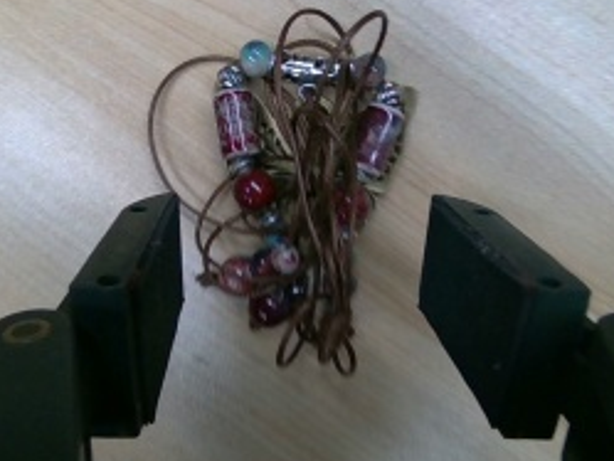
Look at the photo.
1. Please tell me the depth of point column 585, row 70 as seen from the camera.
12.7 centimetres
2. Give the depth of point column 284, row 40 relative to the camera.
12.3 centimetres
3. Along the viewing direction, how far away is point column 200, row 161?
13.0 centimetres
4. how far away is point column 196, row 348 from the camera in this shot
13.6 centimetres
5. For the log: distance between point column 284, row 40 and point column 85, row 18?
5.0 centimetres
6. how far apart point column 380, row 309 and point column 585, row 70
7.3 centimetres
